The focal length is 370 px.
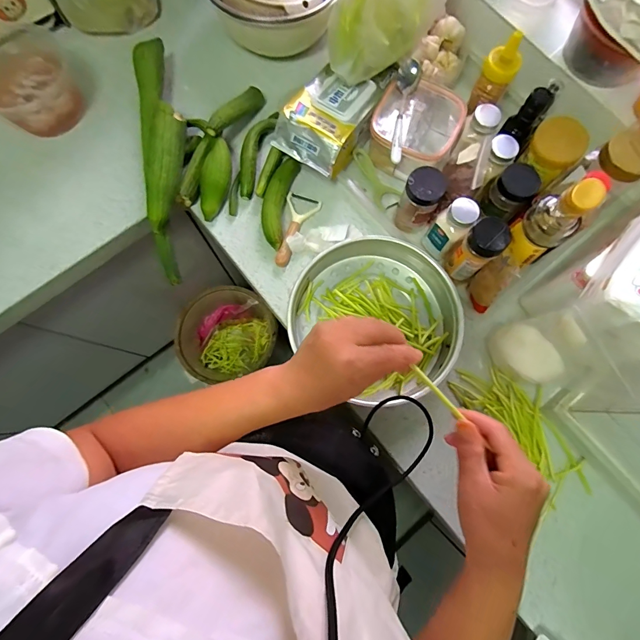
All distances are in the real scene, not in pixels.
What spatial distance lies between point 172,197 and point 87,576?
0.54 metres

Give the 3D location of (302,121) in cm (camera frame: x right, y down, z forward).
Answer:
(-2.7, -30.8, 57.8)

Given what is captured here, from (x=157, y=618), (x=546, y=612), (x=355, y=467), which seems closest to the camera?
(x=157, y=618)

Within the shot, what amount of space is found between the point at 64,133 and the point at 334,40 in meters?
0.52

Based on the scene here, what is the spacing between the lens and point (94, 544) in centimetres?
19.3

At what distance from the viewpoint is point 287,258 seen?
630 millimetres

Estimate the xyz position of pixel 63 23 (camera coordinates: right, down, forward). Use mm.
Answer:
(-504, -582, 731)

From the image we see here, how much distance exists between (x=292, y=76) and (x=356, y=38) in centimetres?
22.4

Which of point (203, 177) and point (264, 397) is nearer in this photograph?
point (264, 397)

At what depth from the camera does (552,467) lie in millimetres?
566

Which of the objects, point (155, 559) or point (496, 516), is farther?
point (496, 516)

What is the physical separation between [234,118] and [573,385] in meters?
0.71

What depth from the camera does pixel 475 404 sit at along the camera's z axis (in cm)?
56.8

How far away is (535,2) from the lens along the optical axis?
62.4 cm

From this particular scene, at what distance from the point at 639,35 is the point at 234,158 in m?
0.61

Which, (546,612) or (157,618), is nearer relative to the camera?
(157,618)

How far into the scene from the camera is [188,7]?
769mm

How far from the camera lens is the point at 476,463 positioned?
303mm

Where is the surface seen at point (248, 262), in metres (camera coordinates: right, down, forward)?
(-0.124, -0.100, 0.645)

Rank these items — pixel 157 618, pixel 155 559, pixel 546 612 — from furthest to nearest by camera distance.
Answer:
pixel 546 612, pixel 155 559, pixel 157 618

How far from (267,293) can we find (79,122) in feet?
1.61

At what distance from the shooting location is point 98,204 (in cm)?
65.3

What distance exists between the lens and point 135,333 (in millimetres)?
974
